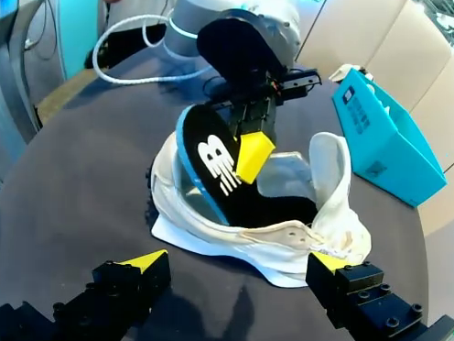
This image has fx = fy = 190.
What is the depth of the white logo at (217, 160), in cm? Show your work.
Physical size ≈ 3.9 cm
Edge pixels: (207, 143), (234, 187)
Apparent size = √((234 − 207)² + (187 − 143)²) = 52 px
Depth = focal length × physical size / apparent size = 190 × 3.9 / 52 = 14.2 cm
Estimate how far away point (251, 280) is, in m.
0.20
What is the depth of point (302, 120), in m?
0.41
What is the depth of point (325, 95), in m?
0.56
